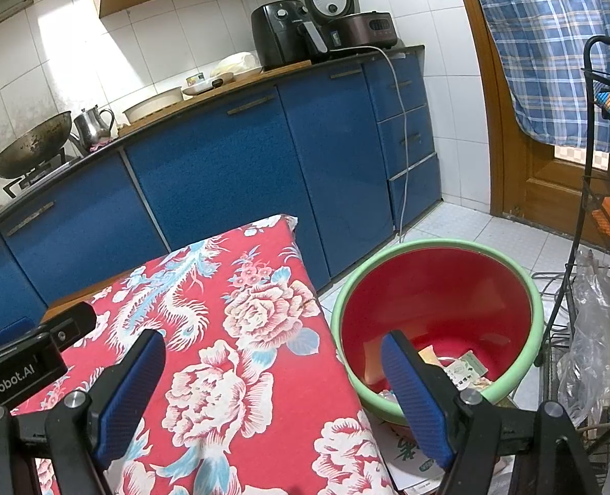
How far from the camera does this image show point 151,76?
1024 millimetres

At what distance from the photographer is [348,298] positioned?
391mm

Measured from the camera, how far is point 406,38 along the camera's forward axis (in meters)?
1.155

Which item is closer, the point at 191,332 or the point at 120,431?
the point at 120,431

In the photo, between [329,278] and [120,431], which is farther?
[329,278]

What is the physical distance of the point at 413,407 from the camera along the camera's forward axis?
0.279ft

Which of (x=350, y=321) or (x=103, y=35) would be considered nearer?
(x=350, y=321)

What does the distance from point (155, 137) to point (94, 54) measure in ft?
2.185

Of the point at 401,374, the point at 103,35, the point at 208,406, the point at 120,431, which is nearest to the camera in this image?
the point at 120,431

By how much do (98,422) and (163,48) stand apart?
4.528 feet

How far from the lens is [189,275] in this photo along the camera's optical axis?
0.489m

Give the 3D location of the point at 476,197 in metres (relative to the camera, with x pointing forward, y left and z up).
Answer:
(1.359, -0.835, 0.240)

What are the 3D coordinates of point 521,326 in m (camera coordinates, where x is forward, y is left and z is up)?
(0.309, -0.264, -0.093)

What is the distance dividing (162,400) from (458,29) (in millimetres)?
1469

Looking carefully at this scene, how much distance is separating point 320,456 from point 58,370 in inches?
7.58

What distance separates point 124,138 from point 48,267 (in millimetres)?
381

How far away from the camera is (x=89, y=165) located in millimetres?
606

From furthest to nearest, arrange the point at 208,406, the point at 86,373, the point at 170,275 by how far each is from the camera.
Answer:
the point at 170,275 → the point at 86,373 → the point at 208,406

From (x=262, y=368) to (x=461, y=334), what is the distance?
0.374m

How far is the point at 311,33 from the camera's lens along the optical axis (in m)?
0.947

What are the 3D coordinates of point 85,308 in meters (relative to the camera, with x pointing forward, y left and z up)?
(0.152, 0.129, -0.037)

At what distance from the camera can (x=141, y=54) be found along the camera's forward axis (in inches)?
38.03

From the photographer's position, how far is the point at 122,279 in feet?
1.791
